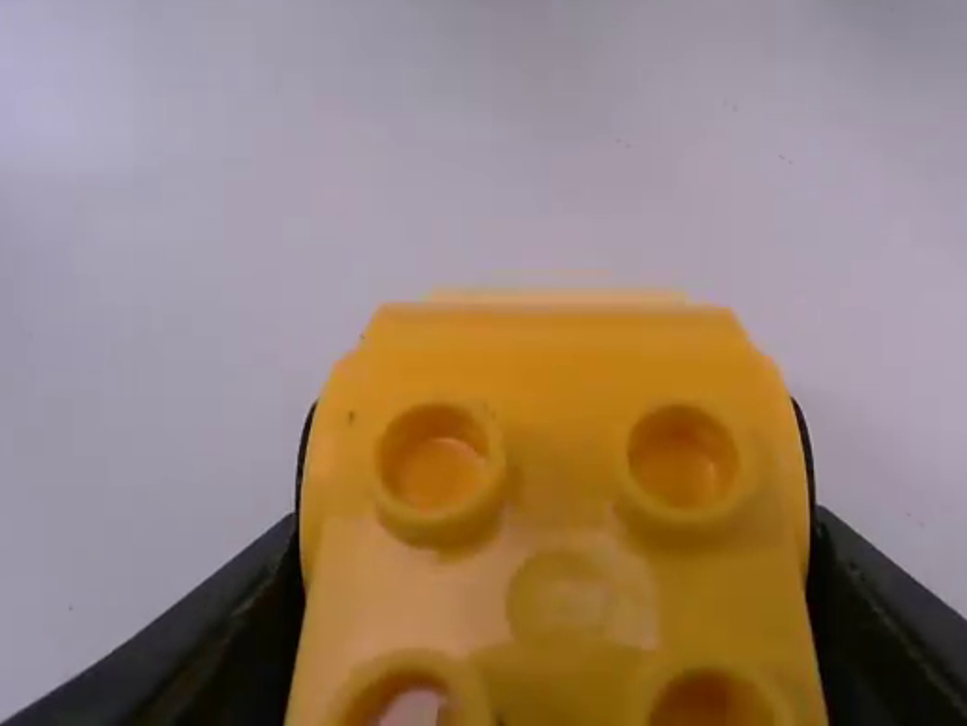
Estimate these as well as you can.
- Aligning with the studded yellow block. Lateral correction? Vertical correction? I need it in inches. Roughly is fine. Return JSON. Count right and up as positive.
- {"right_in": 0, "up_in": 1}
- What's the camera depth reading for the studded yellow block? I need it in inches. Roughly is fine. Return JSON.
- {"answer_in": 3}
